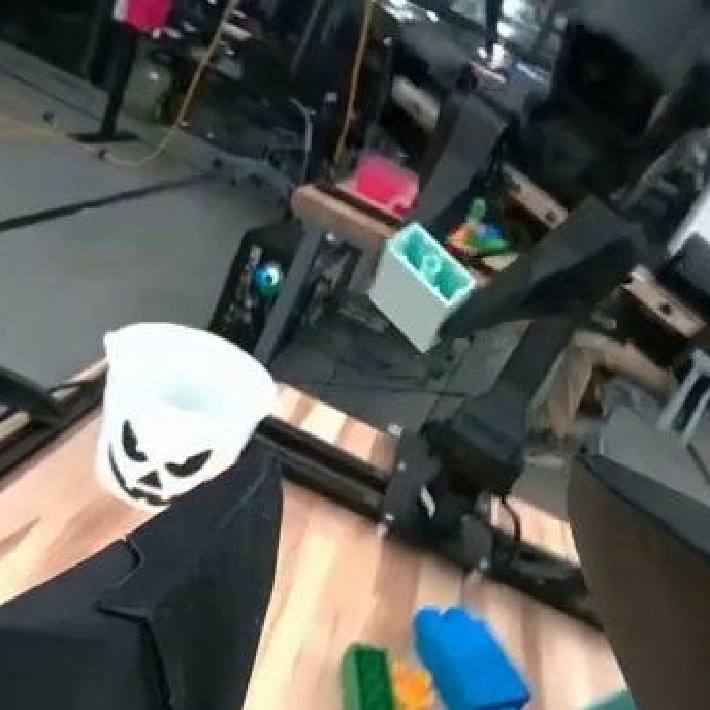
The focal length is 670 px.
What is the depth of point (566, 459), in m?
3.102
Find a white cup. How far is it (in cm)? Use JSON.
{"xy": [188, 386], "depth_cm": 61.4}
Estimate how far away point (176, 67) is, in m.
4.534
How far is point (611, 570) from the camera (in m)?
0.092
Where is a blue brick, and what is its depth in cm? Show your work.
Location: (481, 686)
Opposite edges: (434, 679), (498, 644)
Size in the image = √((498 - 434)² + (679 - 644)²) = 73 px
True size ≈ 6.1 cm
Distance = focal length · true size / size in the image = 670 · 6.1 / 73 = 56.0 cm
